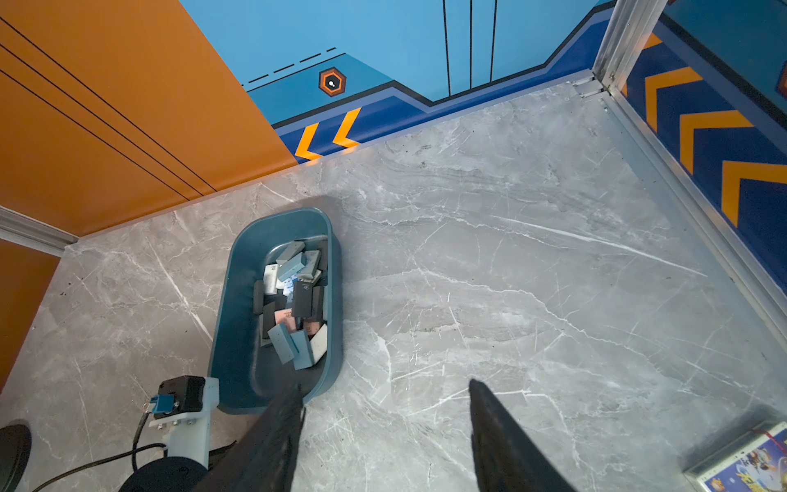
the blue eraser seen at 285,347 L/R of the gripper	Left
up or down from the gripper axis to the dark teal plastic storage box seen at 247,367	Down
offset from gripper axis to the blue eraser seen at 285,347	Left by 12.8 centimeters; down by 18.1 centimeters
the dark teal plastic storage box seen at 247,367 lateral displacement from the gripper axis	Left by 19.5 centimeters
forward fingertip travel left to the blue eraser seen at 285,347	19.3 centimeters
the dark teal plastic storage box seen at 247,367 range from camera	38.7 centimeters
